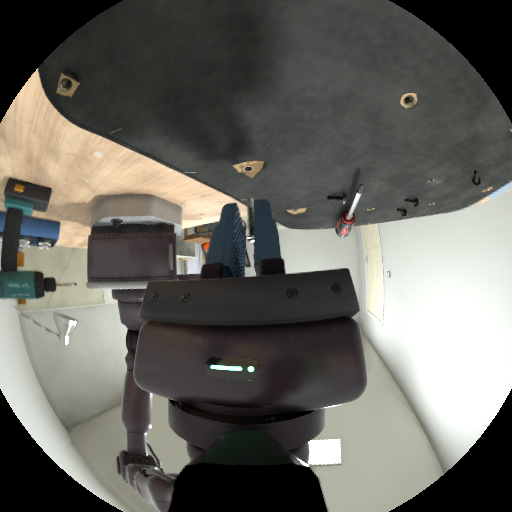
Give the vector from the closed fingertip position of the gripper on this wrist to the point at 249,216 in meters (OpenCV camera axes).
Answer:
(-0.001, -0.005, 0.008)

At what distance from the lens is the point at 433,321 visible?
2.759 ft

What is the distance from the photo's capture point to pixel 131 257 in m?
0.275

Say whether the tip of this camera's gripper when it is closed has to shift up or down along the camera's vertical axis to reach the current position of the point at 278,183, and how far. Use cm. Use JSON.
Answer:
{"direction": "up", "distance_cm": 5.0}

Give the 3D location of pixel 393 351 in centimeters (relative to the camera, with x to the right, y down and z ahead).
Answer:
(178.3, 123.9, 150.9)

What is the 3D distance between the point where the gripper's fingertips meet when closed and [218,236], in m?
0.040

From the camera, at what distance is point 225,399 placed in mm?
42

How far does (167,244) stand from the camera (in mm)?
311

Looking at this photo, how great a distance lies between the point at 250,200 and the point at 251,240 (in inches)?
1.31

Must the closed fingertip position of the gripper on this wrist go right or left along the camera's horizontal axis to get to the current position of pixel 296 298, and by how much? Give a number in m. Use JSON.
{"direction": "right", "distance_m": 0.019}

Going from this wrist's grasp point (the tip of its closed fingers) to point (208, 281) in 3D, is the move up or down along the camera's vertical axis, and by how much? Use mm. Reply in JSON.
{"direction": "down", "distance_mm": 37}

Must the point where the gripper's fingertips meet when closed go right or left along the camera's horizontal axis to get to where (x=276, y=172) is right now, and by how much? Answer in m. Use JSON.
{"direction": "right", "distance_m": 0.024}

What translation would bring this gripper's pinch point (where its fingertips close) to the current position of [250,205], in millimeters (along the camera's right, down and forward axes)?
(0, -14, 8)

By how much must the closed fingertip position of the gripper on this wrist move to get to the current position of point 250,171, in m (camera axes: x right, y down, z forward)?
(0.000, -0.051, 0.017)

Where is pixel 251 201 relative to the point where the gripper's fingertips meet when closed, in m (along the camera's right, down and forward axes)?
(0.001, -0.018, 0.008)

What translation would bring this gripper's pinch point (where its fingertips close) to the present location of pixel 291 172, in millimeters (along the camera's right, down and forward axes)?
(38, -52, 20)

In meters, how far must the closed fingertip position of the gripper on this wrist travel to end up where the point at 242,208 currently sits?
0.298

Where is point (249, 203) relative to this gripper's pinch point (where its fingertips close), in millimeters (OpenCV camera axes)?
(-1, -16, 8)
